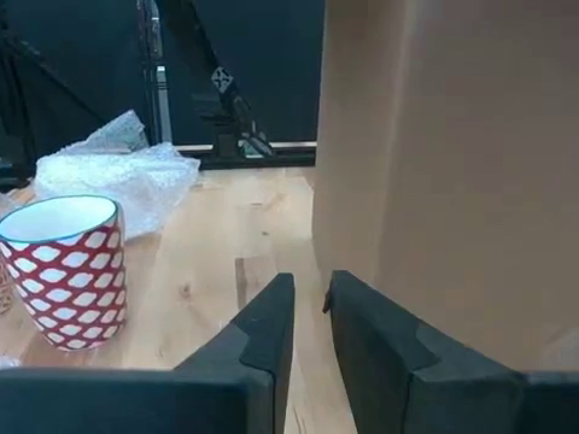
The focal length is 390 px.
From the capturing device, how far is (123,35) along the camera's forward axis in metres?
0.724

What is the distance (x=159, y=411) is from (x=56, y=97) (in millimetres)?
824

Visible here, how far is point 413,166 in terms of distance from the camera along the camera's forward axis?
0.187 meters

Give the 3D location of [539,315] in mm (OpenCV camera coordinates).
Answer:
(142, 56, 226)

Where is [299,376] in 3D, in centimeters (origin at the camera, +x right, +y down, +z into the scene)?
(0.7, 11.8, 28.7)

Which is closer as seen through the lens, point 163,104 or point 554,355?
point 554,355

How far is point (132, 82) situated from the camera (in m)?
0.757

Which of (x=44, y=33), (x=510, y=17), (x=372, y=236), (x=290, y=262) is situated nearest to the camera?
(x=510, y=17)

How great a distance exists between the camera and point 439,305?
224 mm

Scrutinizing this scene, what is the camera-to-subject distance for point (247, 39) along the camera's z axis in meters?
0.750

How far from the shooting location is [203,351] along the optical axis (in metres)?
0.063

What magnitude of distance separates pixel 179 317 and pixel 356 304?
0.961ft

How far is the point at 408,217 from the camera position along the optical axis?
20.0cm

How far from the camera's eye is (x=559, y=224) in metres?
0.199

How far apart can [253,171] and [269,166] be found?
0.132 feet

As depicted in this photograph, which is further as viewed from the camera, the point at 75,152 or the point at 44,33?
the point at 44,33

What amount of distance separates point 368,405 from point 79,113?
81.3cm
